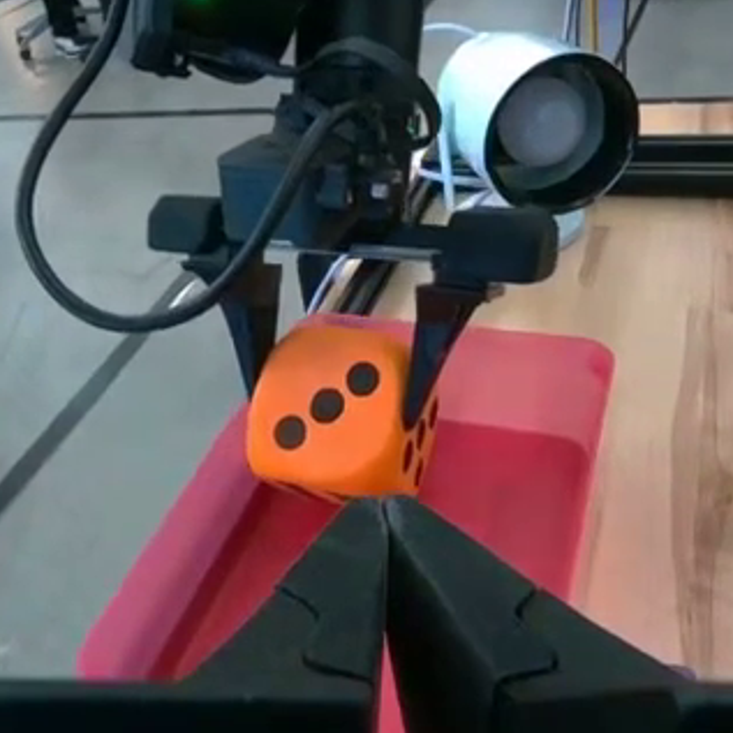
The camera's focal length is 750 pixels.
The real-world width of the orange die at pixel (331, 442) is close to 0.092 m.
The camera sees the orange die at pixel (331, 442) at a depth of 0.351 m.
